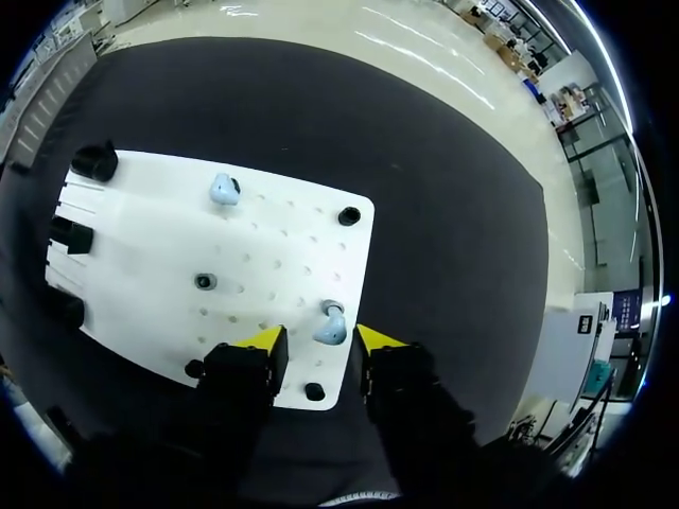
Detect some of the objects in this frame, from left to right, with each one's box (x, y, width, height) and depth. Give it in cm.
white perforated board: [46, 151, 329, 259]; 12.4 cm
black cylindrical knob: [185, 359, 19, 20]; 10.8 cm
light blue plastic part: [209, 173, 31, 33]; 10.4 cm
black cylindrical knob: [304, 383, 22, 18]; 12.5 cm
light blue plastic part: [312, 300, 35, 46]; 10.6 cm
black cylindrical knob: [337, 207, 24, 19]; 14.7 cm

